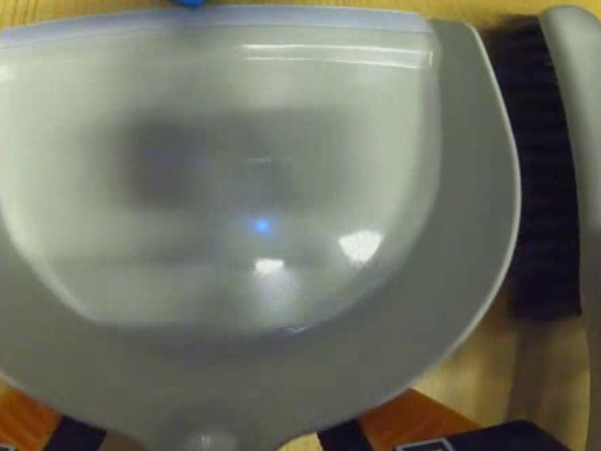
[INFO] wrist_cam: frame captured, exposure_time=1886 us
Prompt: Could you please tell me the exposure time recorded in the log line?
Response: 1886 us

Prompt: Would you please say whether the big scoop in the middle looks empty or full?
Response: It looks empty

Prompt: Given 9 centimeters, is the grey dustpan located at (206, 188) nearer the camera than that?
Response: No

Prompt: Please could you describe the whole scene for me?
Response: A grey dustpan fills most of the view, with shiny reflections and a small blue spot of light on it. To its right is a brush with dark bristles and a grey body, and both are on a light, wood-like surface. Orange and black parts, probably the gripper's, show along the bottom edge, and a bit of something blue is at the top.

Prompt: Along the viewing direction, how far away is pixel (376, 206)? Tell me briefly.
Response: The camera's distance to pixel (376, 206) comes out to 14.3 centimeters.

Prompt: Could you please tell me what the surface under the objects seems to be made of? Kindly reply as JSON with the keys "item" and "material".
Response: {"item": "surface", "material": "wood or a wood-look finish"}

